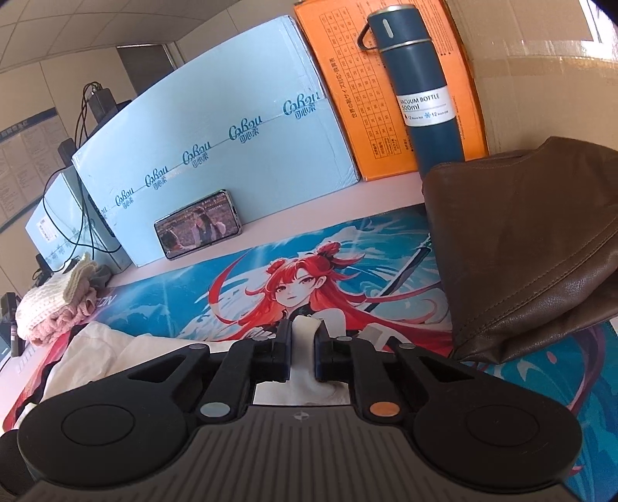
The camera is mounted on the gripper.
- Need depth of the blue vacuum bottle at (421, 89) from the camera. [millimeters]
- About 261 millimeters.
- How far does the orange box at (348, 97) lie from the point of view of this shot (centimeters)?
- About 35.3 centimeters.
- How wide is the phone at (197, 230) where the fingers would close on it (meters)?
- About 0.076 meters.
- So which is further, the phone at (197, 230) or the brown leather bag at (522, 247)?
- The phone.
